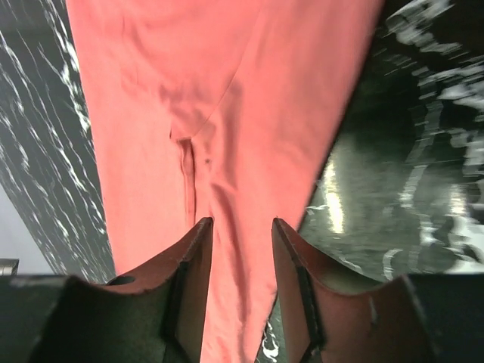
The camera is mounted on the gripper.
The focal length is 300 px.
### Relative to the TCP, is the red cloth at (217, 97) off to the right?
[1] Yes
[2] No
2

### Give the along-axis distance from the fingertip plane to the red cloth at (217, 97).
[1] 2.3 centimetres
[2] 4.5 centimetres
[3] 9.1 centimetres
3

